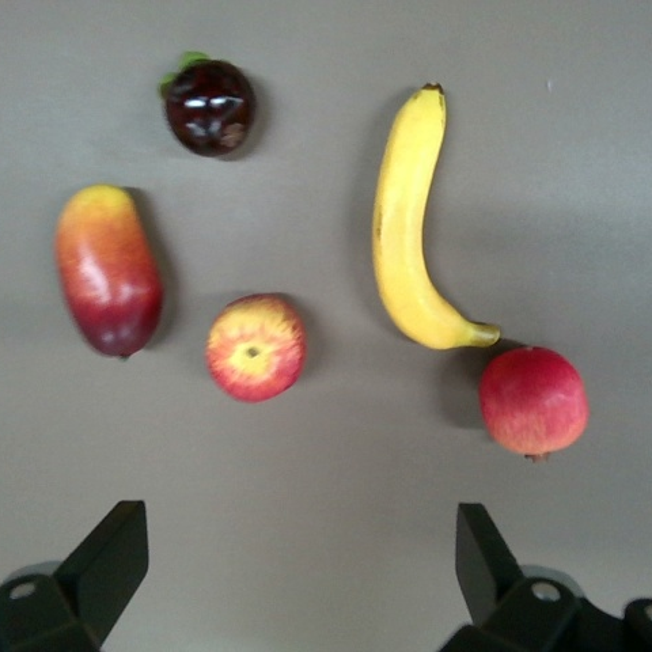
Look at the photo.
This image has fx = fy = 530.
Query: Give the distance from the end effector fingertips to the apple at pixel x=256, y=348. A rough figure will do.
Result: About 0.20m straight-line.
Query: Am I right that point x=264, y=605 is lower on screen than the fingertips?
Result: Yes.
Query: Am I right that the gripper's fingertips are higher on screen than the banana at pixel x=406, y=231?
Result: No.
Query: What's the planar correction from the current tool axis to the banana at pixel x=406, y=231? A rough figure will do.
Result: It's 0.06m right and 0.11m up.
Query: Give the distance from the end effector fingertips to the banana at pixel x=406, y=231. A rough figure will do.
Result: About 0.24m straight-line.
